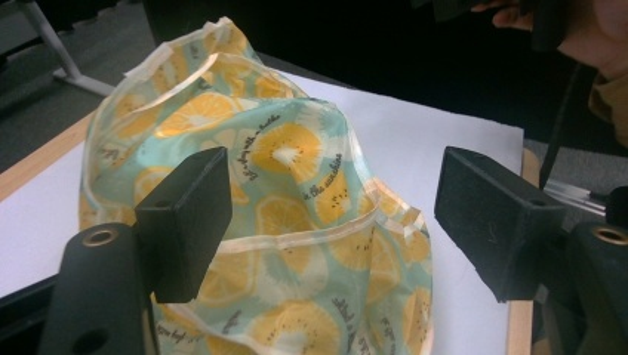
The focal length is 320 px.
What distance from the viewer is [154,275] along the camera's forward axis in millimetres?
76

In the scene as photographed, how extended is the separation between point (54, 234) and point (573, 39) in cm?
54.0

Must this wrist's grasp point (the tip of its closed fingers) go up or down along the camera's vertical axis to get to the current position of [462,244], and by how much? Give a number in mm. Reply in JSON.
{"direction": "down", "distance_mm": 25}

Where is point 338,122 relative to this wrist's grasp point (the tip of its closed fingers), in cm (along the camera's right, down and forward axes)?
(0.9, -2.7, 7.5)

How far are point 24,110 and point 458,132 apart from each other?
1864 mm

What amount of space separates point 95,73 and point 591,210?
225.8 centimetres

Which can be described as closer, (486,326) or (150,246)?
(150,246)

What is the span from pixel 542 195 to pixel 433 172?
0.311 meters

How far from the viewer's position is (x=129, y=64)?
169.6cm

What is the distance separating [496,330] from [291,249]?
213 millimetres

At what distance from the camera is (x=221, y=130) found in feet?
0.583

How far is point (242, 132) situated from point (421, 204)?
234 mm

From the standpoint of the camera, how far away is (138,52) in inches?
70.02

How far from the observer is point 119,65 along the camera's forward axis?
1.689 meters

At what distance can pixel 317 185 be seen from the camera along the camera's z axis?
6.91 inches

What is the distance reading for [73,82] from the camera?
1.546 m

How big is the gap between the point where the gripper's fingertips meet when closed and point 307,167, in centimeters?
7.0

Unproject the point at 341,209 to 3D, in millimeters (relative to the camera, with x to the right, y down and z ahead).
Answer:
(15, 17, 175)

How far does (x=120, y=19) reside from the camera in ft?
6.667

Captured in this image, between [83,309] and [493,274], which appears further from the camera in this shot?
[493,274]

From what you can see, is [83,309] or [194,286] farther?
[194,286]

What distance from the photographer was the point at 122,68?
1.668 metres

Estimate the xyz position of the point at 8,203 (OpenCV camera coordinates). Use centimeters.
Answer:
(-33.2, 2.8, 34.6)

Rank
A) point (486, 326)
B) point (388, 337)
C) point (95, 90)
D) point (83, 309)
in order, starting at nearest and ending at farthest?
point (83, 309)
point (388, 337)
point (486, 326)
point (95, 90)

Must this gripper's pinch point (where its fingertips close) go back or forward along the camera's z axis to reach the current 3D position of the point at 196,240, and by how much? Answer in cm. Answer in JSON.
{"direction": "back", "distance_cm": 2.6}

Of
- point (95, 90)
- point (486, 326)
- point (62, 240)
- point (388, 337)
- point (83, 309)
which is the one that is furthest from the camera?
point (95, 90)

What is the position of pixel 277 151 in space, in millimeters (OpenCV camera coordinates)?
(-21, -15, 181)
